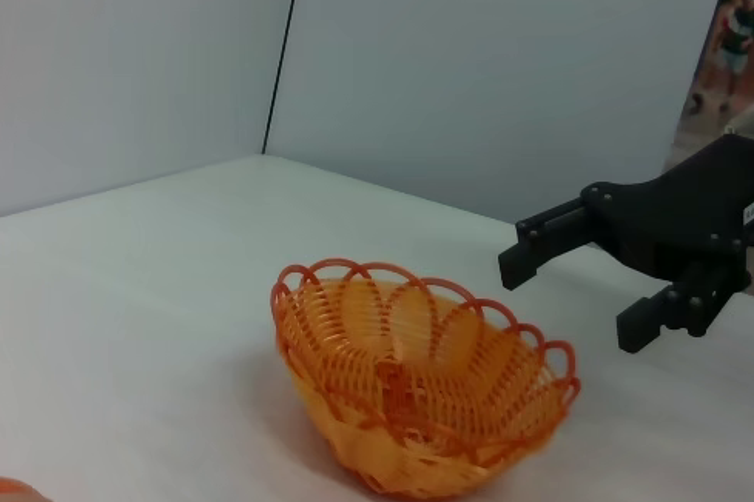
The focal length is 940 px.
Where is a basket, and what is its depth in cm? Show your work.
Location: (469, 416)
Endpoints: (274, 315), (538, 447)
Apparent size = √((538 − 274)² + (447 − 315)²) = 295 px
True size ≈ 12.6 cm
Distance from the camera = focal length × true size ÷ apparent size = 940 × 12.6 ÷ 295 = 40.1 cm
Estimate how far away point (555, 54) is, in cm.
81.7
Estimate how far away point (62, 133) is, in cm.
64.6
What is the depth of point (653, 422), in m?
0.50
